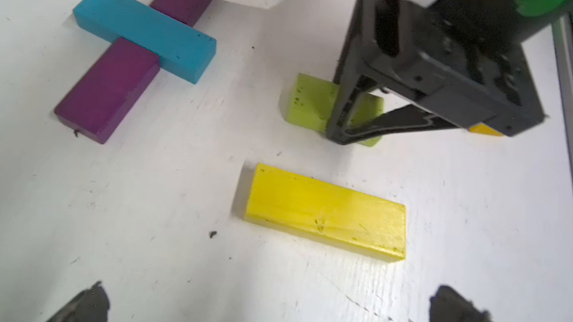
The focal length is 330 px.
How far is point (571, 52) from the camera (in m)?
0.304
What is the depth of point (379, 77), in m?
0.140
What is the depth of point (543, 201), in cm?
22.7
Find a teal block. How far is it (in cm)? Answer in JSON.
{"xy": [110, 15], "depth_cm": 21.7}
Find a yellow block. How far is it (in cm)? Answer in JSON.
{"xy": [323, 212], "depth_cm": 18.4}
